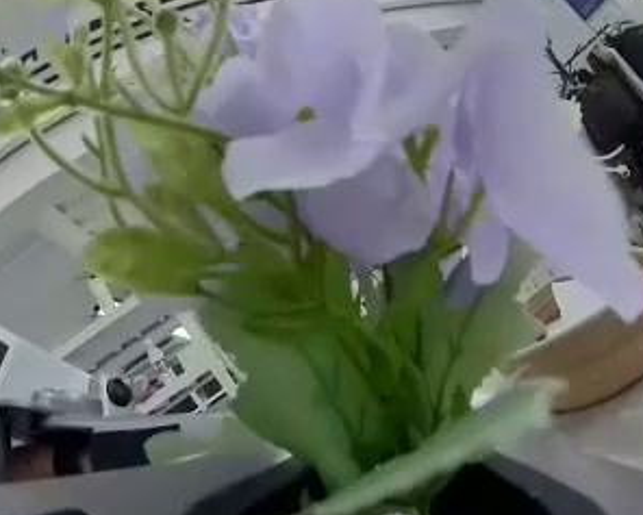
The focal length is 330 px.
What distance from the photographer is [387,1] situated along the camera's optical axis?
6.784ft

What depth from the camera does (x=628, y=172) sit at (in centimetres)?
147.9

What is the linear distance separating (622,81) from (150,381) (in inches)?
129.68

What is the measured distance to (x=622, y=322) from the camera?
206mm

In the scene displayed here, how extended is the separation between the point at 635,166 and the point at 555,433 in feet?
7.472

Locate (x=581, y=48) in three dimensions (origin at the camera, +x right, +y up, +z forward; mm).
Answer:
(1913, 1672, 1765)

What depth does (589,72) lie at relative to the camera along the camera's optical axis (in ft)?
5.714

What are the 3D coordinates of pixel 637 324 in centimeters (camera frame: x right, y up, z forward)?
(27.5, -6.2, 20.2)

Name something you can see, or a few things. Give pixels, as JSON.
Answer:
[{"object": "flowers", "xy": [374, 166]}]

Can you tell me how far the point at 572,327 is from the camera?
0.230 metres

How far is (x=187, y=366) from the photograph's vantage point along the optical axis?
59.65 inches

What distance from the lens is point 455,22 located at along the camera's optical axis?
2263mm

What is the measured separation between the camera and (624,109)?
1.384m
